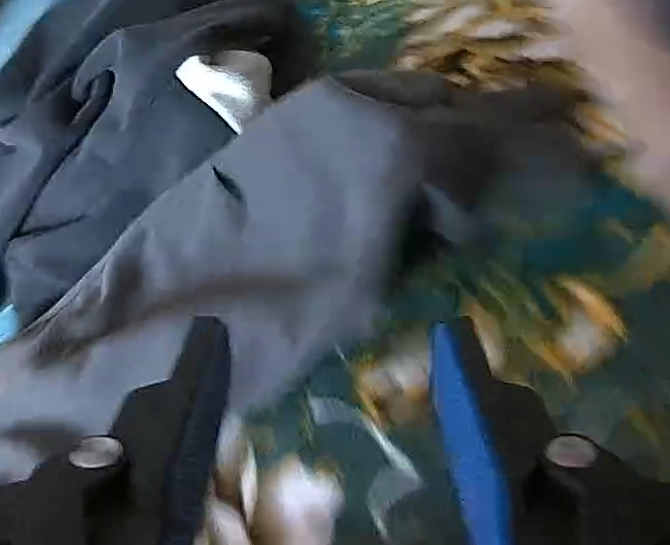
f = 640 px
Please tell me the depth of point (616, 204) as seen from the camera.
(A) 23.2 centimeters
(B) 12.3 centimeters
A
Estimate the camera's range to the dark navy garment @ (82, 123).
(A) 179.0 centimeters
(B) 108.3 centimeters
(C) 39.6 centimeters
(D) 65.5 centimeters
C
the depth at the patterned blanket @ (638, 339)?
(A) 10.4 centimeters
(B) 20.2 centimeters
B
Point (251, 33) or point (256, 509), which one's closer?
(A) point (251, 33)
(B) point (256, 509)
B
Point (29, 281) closer than point (556, 133)?
(A) No
(B) Yes
A
Estimate how far from the lens point (29, 290) is.
(A) 42.6 centimeters
(B) 19.7 centimeters
A
